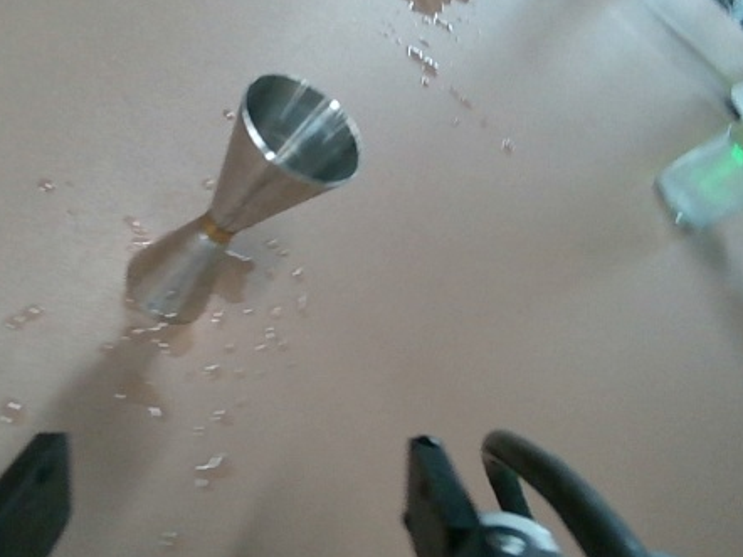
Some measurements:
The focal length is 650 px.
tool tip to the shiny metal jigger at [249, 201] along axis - 7.8 centimetres
